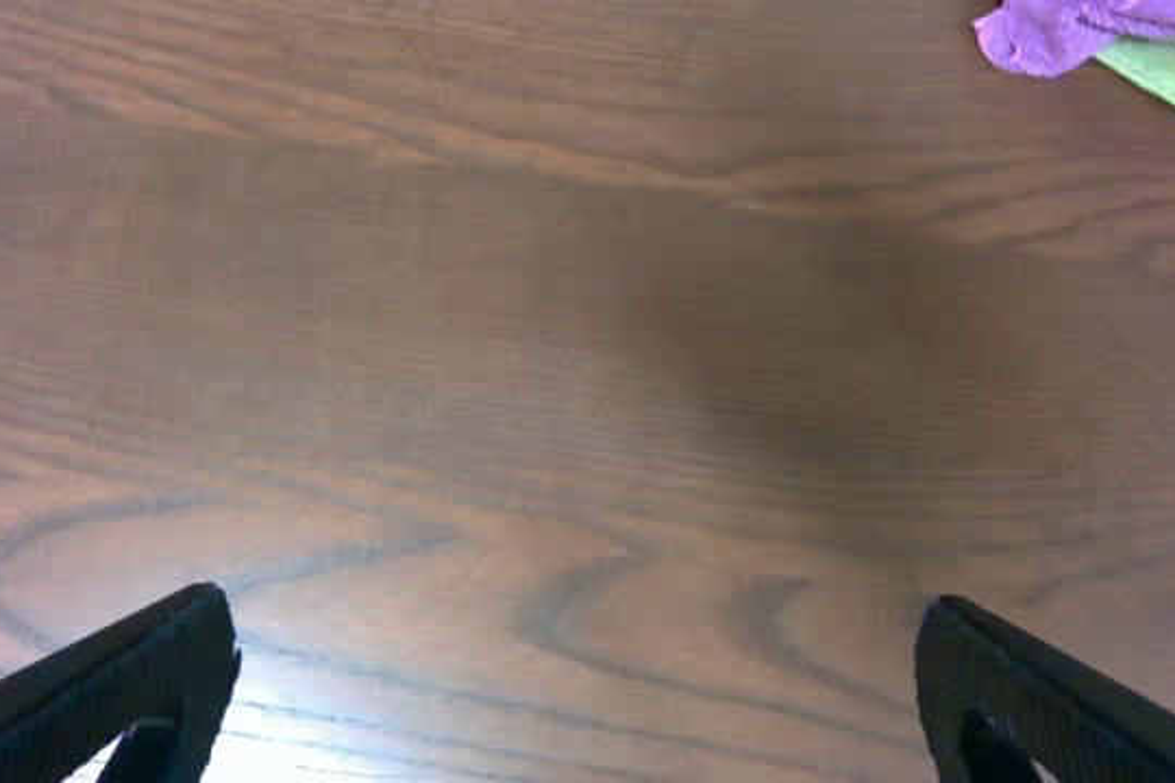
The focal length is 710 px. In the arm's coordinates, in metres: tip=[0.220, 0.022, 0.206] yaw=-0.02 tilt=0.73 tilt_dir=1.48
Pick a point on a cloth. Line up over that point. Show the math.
Cloth: at (1041, 35)
Going straight down, the gripper lands at: (538, 618)
Gap right in the picture ≈ 0.265 m
Gap up in the picture ≈ 0.301 m
Picture right, in the arm's axes = (cos(yaw), sin(yaw)) = (cos(-0.02), sin(-0.02)) = (1.000, -0.020)
Picture up, in the arm's axes = (-sin(yaw), cos(yaw)) = (0.020, 1.000)
Move = gap right × picture right + gap up × picture up = 0.265 × (1.000, -0.020) + 0.301 × (0.020, 1.000) = (0.271, 0.296) m
New position = tip + move = (0.220, 0.022) + (0.271, 0.296) = (0.491, 0.318) m
Distance to move = √(0.271² + 0.296²) = 0.401 m
Lined up to begin with (within 0.02 m)? 0.401 ≥ 0.02, so no
